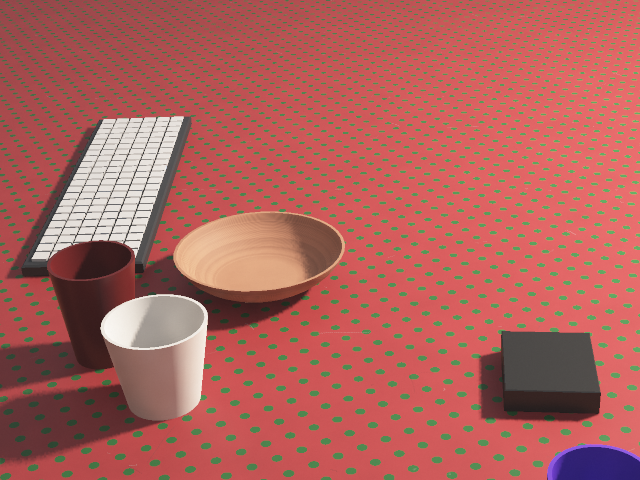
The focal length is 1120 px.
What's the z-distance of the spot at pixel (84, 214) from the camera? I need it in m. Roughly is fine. Maybe 1.30 m.
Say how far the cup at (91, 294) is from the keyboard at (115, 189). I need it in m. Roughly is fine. About 0.39 m, straight-line.
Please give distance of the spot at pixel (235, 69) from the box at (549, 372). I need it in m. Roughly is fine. Around 0.98 m.
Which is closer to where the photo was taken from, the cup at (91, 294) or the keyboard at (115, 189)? The cup is closer.
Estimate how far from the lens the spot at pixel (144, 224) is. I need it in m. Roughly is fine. Close to 1.27 m.
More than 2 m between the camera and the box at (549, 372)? no
